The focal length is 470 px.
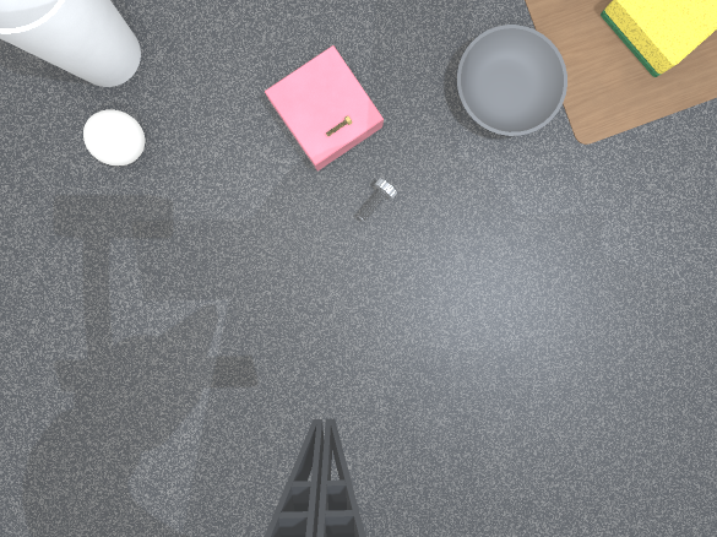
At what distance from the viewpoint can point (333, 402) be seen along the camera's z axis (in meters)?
0.396

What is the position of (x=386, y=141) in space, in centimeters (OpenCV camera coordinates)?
(2.4, -10.8, 39.5)

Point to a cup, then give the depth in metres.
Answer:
(68, 30), 0.300 metres

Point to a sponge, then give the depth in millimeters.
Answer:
[677, 11], 366 millimeters

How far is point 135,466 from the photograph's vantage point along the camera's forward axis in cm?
39.5

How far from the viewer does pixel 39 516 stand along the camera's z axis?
39.5 cm

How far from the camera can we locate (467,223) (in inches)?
15.57

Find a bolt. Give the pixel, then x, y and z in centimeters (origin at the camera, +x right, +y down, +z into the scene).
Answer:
[340,125], at (-1.4, -11.2, 36.6)

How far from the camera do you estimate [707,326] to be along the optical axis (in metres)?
0.396

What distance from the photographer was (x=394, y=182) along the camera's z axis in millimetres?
395

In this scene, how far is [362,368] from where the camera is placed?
396 millimetres

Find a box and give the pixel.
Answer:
(325, 107)

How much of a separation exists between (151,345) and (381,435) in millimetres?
207

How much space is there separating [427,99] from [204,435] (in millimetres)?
339

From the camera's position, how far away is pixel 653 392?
15.59 inches

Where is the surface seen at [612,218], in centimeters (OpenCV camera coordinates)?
(21.8, -4.3, 39.6)

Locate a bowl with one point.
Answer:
[511,80]

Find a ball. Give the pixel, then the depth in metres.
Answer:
[114,137], 0.354 metres

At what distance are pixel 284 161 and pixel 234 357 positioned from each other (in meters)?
0.170

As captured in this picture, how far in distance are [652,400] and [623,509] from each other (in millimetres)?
96
